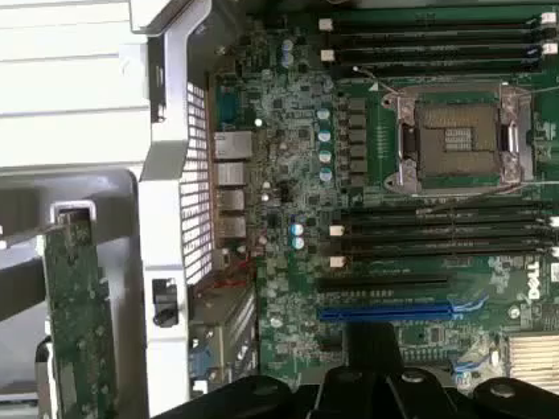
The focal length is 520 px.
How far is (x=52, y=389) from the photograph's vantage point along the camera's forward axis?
321 millimetres

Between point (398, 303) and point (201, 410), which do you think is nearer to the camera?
point (201, 410)

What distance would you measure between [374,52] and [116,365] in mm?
286

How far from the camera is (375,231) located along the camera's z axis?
0.35m

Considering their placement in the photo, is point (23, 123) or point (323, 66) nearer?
point (323, 66)

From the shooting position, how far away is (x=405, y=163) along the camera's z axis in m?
0.35

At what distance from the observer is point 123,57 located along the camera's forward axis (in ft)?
0.75

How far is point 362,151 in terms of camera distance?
347mm

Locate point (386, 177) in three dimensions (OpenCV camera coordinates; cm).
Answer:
(7.4, -2.2, 35.2)

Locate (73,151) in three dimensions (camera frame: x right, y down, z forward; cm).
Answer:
(-15.1, -4.3, 39.6)

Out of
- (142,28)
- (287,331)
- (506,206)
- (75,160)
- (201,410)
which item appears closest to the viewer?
(201,410)

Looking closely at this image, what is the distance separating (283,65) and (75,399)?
25.0 cm

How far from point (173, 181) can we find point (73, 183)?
8.19 inches

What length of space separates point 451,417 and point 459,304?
10.78 inches

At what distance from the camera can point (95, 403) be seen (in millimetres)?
358

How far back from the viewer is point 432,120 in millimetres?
344

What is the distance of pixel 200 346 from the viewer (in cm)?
25.4

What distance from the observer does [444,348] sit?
359mm

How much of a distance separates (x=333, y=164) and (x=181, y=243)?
16.5 cm

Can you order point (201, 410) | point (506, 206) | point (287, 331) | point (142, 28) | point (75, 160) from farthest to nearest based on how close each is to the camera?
1. point (75, 160)
2. point (287, 331)
3. point (506, 206)
4. point (142, 28)
5. point (201, 410)

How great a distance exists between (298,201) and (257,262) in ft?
0.17

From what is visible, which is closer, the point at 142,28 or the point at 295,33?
the point at 142,28

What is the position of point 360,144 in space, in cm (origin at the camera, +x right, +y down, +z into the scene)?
(5.5, -4.4, 34.9)
